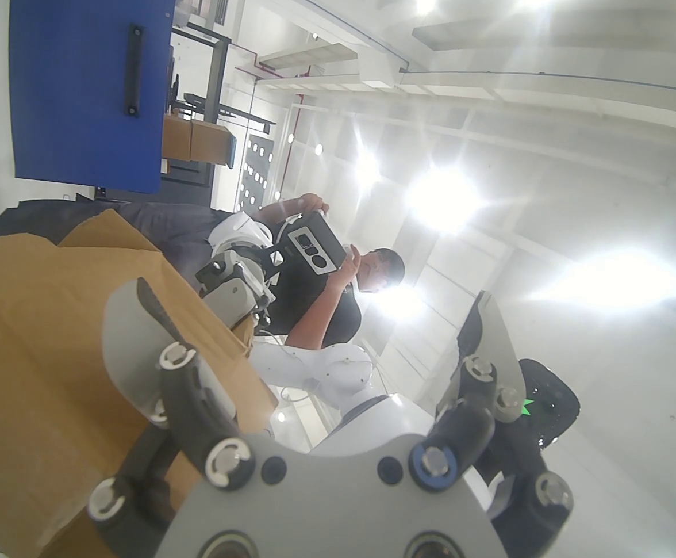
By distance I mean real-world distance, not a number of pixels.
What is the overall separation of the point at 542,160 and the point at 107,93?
231.25 inches

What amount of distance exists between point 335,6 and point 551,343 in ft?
22.018

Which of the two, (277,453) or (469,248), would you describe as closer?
(277,453)

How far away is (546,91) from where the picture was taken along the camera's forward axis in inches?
162.61

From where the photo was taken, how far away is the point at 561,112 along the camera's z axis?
4333 mm

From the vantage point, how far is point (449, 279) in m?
5.542

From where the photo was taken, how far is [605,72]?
352.9cm

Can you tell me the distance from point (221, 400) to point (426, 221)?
6167 millimetres

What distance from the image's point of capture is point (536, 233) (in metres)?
4.547

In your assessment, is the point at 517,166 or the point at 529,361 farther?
the point at 517,166

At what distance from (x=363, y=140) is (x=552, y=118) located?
3.730 metres

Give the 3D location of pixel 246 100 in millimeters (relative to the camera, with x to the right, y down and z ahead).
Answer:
(-2333, -4525, 6850)

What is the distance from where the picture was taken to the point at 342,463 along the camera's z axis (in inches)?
2.40

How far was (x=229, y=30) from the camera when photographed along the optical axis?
220.93 inches

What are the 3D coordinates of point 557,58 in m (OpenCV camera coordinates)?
(3.446, -3.446, 3.965)

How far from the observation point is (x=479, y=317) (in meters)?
0.104

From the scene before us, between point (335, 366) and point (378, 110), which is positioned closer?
point (335, 366)
